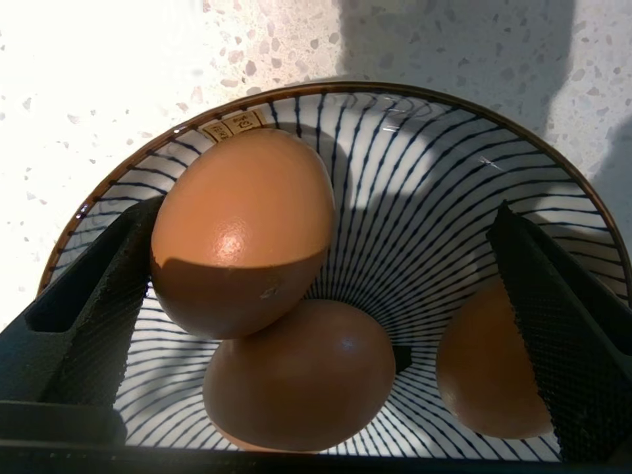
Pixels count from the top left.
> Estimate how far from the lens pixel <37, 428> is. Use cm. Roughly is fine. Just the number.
6
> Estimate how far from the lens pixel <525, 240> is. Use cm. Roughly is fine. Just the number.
11
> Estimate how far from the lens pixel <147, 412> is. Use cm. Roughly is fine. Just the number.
15
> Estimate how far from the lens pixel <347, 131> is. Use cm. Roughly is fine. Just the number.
13
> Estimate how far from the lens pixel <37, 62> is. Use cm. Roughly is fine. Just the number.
12
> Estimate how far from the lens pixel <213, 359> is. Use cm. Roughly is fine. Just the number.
13
